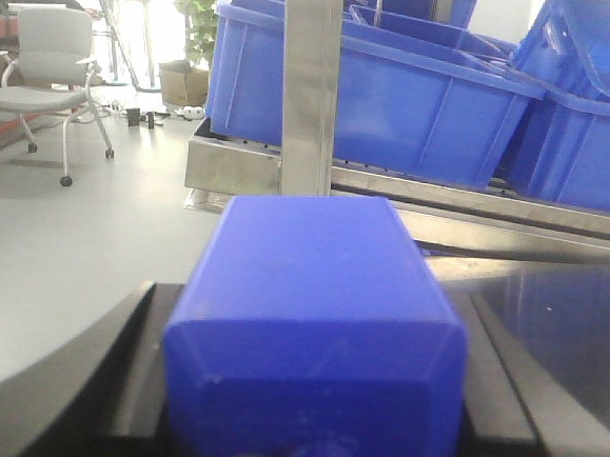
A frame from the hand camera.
> Quick one: pixel [478, 43] or the office chair @ [51, 76], which is farther out from the camera?
the office chair @ [51, 76]
> Tell me if pixel [579, 257] is nearer to the camera than 400 millimetres. Return a boolean.
false
> Which of these two is further from the camera: pixel [112, 172], pixel [484, 433]?
pixel [112, 172]
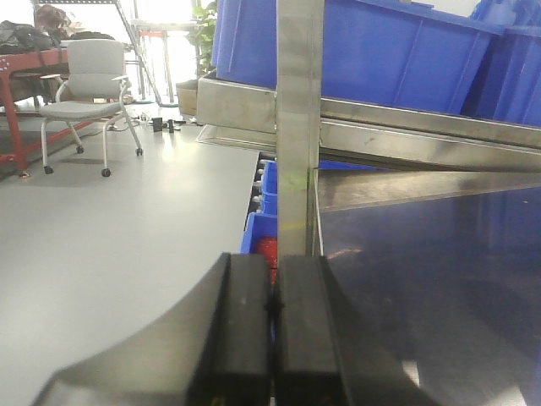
> Quick one: the white chair @ [84, 88] or pixel [317, 274], which is farther out from the camera?
the white chair @ [84, 88]
> Tell me if pixel [504, 26] is nearer to the camera than 390 millimetres. Return a boolean.
false
> Which of these two is further from the camera: pixel [375, 195], pixel [16, 211]?
pixel [16, 211]
